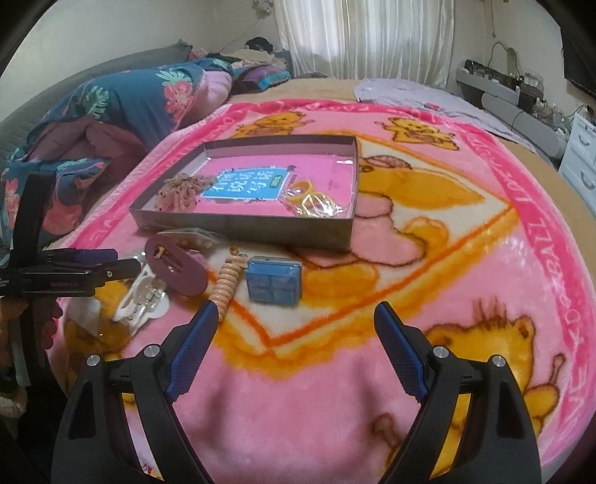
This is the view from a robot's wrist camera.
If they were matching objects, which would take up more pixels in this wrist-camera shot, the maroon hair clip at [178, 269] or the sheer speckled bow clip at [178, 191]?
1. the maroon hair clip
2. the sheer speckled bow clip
1

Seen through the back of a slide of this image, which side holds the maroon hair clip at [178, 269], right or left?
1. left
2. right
2

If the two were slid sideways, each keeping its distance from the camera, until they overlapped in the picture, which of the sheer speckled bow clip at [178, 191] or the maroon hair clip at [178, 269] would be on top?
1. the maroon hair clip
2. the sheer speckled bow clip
1

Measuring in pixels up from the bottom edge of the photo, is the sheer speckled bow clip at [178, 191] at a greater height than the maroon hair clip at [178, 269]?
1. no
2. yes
2

